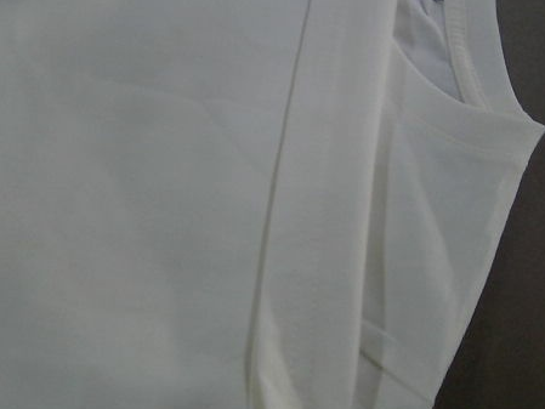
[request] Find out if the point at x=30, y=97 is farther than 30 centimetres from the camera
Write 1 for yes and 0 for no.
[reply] 0
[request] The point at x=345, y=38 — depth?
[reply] Approx. 27.1 centimetres
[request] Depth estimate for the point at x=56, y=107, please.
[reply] Approx. 23.6 centimetres
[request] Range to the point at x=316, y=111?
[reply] Approx. 25.0 centimetres
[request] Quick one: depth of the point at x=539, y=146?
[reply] Approx. 25.9 centimetres
